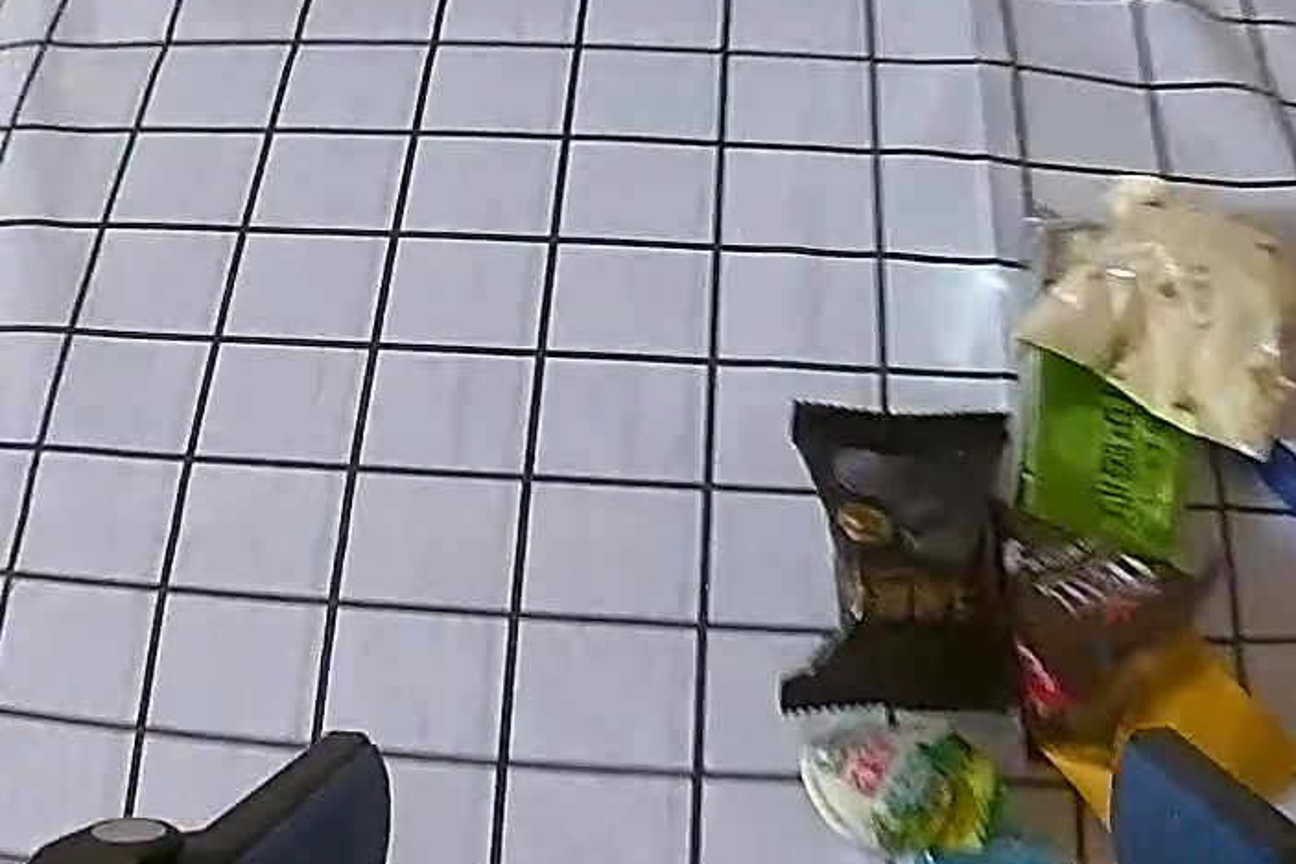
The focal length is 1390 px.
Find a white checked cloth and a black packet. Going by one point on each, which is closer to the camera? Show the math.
White checked cloth: at (465, 115), depth ≈ 42.0 cm
Black packet: at (906, 481), depth ≈ 33.0 cm
Depths: 33.0 < 42.0
Closer to the camera: black packet
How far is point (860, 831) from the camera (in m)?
0.316
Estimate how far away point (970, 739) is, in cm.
33.2
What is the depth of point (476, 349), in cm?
38.0
